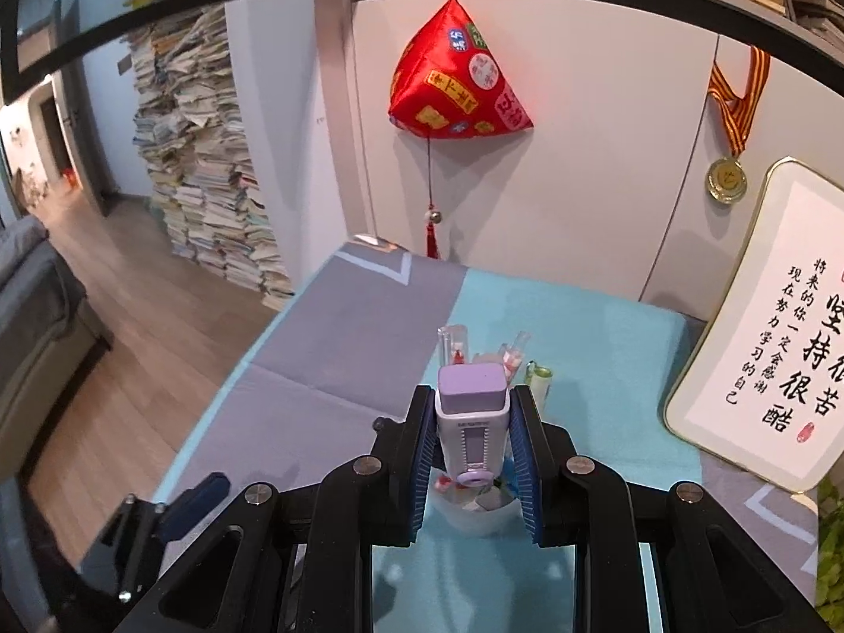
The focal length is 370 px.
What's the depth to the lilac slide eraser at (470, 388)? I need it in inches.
4.2 inches
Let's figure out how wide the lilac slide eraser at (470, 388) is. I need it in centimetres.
2.0 centimetres
